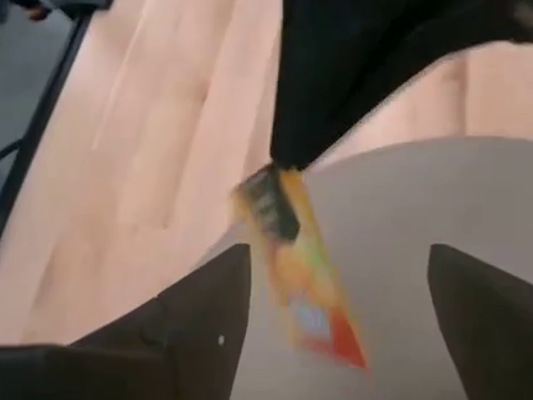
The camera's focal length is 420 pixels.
[request] Next: overall length of the orange-yellow tea sachet. (in m)
[reply] 0.067 m
[request] What's the depth to the orange-yellow tea sachet in m?
[reply] 0.139 m
